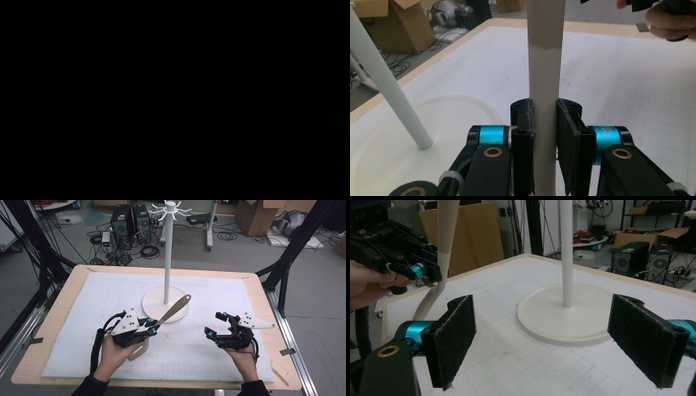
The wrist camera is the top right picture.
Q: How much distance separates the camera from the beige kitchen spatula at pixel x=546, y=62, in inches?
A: 3.4 in.
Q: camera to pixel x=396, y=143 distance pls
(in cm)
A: That's 30.2 cm.
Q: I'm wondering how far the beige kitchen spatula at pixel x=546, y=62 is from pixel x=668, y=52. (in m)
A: 0.409 m or so.
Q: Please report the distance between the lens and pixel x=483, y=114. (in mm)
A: That's 324 mm.
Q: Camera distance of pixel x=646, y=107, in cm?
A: Roughly 30.3 cm from the viewpoint.
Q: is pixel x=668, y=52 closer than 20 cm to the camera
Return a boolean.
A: false
